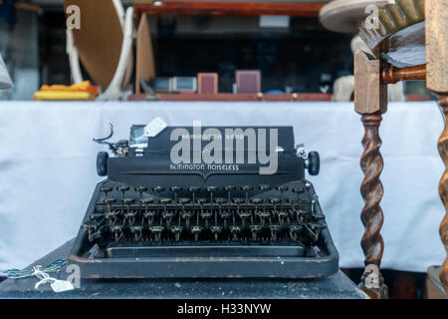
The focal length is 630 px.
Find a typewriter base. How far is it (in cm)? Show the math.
Location: (212, 265)
Endpoints: (71, 263), (337, 263)
Span in pixels = 337 - 71 = 266 px
Real span ≈ 28.5 cm
Depth = focal length × real span / span in pixels = 630 × 28.5 / 266 = 67.5 cm
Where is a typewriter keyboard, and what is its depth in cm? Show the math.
Location: (205, 216)
Endpoints: (84, 222), (323, 214)
Span in pixels = √((323 - 84)² + (222 - 214)²) = 239 px
Real span ≈ 28.7 cm
Depth = focal length × real span / span in pixels = 630 × 28.7 / 239 = 75.7 cm
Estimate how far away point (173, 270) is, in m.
0.679
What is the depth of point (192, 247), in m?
0.704
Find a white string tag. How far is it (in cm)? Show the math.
Location: (53, 281)
Endpoints: (33, 273), (72, 289)
Span in pixels = √((72 - 33)² + (289 - 273)²) = 42 px
Real span ≈ 4.4 cm
Depth = focal length × real span / span in pixels = 630 × 4.4 / 42 = 66.0 cm
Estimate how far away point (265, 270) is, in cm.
67.9
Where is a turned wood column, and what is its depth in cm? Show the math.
Location: (370, 166)
Endpoints: (368, 55), (374, 298)
Span in pixels = √((374 - 368)² + (298 - 55)²) = 243 px
Real span ≈ 30.9 cm
Depth = focal length × real span / span in pixels = 630 × 30.9 / 243 = 80.1 cm
